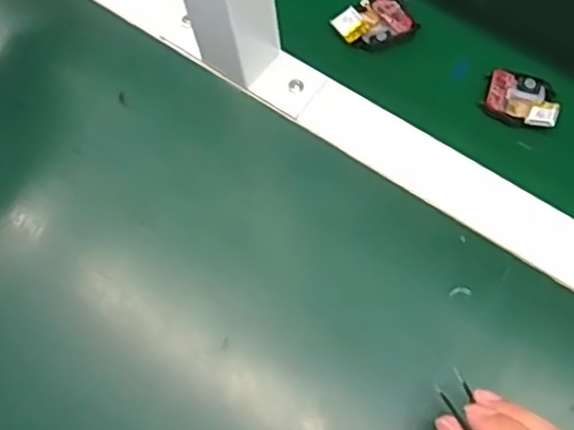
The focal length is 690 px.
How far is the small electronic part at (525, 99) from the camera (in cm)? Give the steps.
Opposite edges: (483, 93), (560, 112)
Physical span ≈ 5.4 cm
Span in the image = √((560 - 483)² + (112 - 93)²) = 79 px
Distance = focal length · physical span / span in the image = 690 · 5.4 / 79 = 47.2 cm
